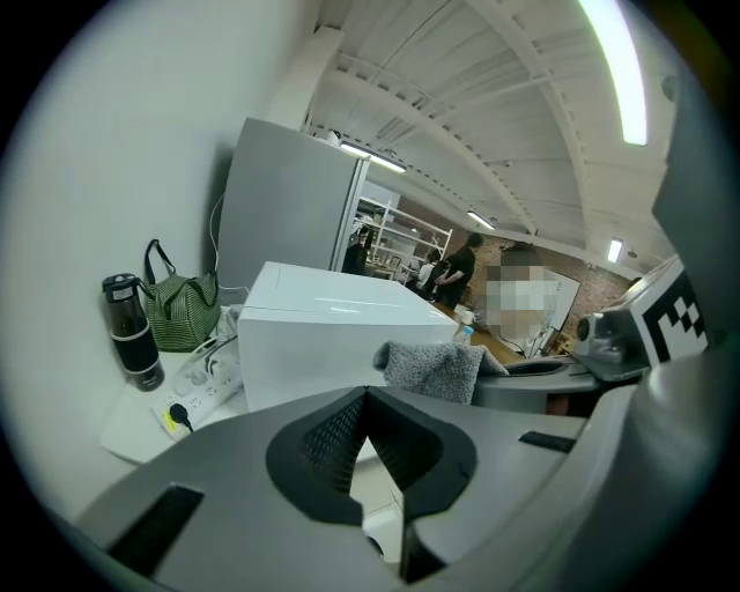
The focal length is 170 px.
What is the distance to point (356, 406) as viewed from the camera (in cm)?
8.5

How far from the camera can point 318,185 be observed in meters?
0.597

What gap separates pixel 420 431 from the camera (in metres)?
0.057

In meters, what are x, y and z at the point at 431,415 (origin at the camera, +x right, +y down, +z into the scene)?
(0.026, 0.053, 0.064)

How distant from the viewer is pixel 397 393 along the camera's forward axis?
8.9cm

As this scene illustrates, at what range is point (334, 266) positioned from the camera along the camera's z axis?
737 mm

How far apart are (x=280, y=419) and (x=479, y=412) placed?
85 millimetres

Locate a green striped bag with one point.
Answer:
[179,316]

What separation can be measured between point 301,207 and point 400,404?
715mm

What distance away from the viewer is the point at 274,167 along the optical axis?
0.525 m

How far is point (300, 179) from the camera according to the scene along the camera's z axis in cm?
56.9

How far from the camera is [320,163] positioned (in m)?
0.567

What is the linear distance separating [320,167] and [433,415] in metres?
0.770

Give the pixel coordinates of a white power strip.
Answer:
[201, 377]

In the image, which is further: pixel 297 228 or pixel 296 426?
pixel 297 228

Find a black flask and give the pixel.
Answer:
[131, 328]

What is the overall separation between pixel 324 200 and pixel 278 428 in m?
0.721

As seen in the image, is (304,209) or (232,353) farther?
(304,209)

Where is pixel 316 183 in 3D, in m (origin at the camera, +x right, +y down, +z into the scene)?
(-0.211, -0.421, 0.591)

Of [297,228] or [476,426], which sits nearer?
[476,426]
